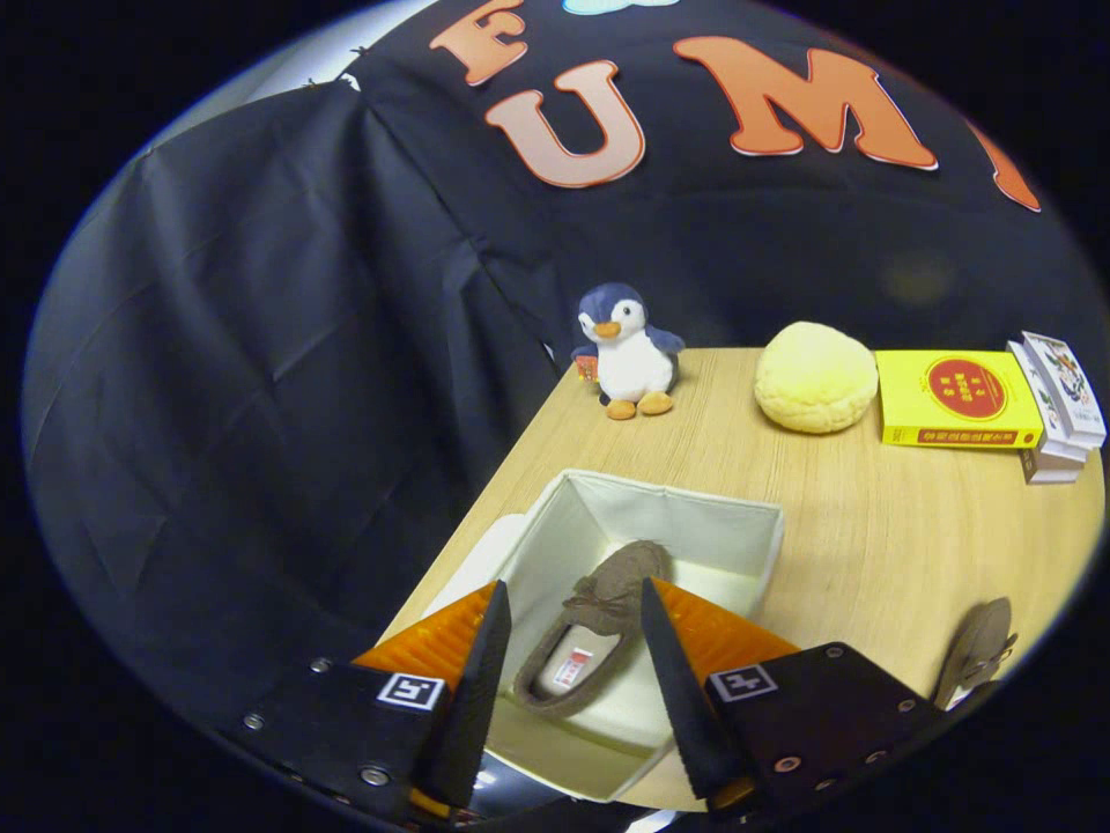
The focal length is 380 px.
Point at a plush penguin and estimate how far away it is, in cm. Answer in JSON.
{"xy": [626, 352], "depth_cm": 53.0}
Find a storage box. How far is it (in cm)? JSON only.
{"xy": [718, 532], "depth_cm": 27.6}
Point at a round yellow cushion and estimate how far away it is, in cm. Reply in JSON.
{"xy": [814, 376], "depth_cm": 37.1}
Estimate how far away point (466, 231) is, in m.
0.75
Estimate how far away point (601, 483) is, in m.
0.30
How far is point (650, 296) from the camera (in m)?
0.72
